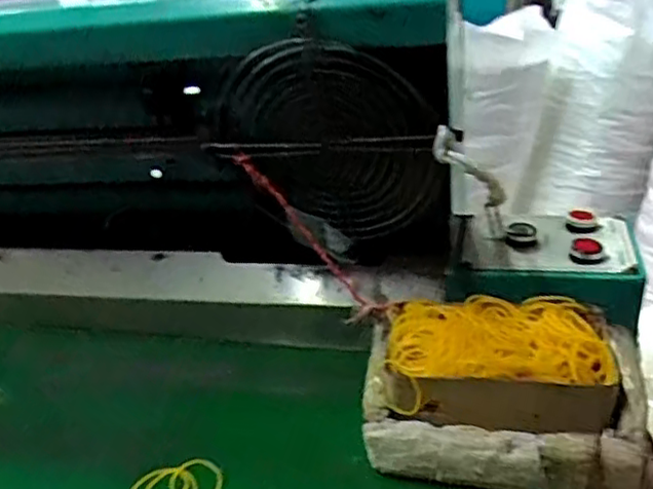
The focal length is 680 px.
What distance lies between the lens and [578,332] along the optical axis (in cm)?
51.2

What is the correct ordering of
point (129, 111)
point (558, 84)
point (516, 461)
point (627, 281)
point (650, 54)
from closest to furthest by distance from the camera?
point (516, 461) → point (627, 281) → point (129, 111) → point (650, 54) → point (558, 84)

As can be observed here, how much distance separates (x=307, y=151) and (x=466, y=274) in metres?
0.18

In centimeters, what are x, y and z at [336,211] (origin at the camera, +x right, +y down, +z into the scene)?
(0.8, -2.9, 58.3)

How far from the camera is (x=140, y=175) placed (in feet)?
2.19

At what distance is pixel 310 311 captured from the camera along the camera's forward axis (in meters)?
0.64

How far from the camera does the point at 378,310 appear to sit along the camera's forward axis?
1.875ft

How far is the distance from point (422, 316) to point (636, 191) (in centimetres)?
130.3

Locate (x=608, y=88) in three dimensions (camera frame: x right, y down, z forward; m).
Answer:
(0.652, -0.360, 1.563)

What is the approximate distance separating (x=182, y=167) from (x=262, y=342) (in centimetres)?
18.9

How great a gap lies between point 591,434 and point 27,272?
0.58 m

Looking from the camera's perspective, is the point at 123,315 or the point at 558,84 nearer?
the point at 123,315

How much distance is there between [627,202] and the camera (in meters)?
1.65

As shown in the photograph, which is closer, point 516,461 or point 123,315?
point 516,461

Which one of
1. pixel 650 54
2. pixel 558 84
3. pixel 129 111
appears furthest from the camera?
pixel 558 84

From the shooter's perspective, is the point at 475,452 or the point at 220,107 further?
the point at 220,107

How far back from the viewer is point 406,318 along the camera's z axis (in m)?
0.55

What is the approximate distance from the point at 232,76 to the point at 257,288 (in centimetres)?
20.5

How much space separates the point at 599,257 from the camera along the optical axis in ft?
1.91

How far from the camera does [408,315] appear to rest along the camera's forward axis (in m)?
0.55

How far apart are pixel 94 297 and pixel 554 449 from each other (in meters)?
0.47

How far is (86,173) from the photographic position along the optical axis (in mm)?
691

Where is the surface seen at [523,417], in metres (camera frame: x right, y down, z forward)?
(0.142, 0.125, 0.488)
